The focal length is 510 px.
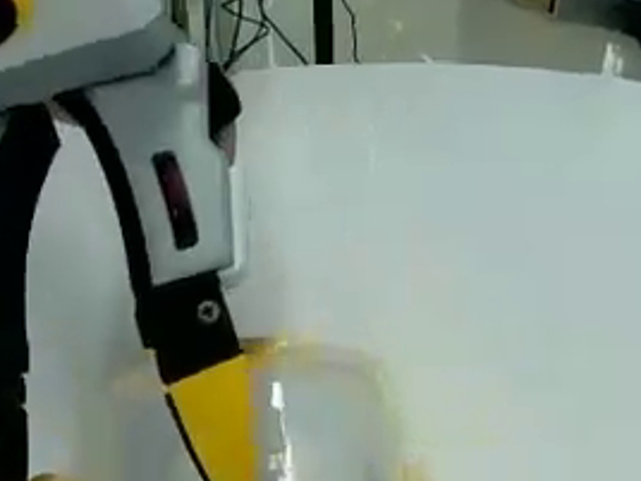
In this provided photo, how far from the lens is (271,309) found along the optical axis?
302 mm

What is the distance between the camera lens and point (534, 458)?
8.73 inches

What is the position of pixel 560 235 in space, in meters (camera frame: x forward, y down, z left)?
(0.363, -0.007, -0.187)

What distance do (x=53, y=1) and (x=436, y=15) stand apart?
14.134ft

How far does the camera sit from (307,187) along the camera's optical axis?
40.7 centimetres

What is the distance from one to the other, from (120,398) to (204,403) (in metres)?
0.16

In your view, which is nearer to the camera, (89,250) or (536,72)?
(89,250)

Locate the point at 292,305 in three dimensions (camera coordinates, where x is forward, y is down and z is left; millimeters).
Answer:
(307, 40, 17)

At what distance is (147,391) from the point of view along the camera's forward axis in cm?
25.7

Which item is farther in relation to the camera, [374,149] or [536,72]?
[536,72]

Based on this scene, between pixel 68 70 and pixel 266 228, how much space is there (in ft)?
0.84

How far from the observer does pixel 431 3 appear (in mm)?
4187

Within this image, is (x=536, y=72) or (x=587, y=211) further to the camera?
(x=536, y=72)

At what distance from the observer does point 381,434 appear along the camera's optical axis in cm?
23.7

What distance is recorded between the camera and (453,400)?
0.25 m

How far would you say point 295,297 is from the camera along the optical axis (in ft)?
1.02

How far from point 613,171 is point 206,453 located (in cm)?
48.1

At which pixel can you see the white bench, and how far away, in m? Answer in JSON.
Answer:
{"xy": [556, 278], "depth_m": 0.325}
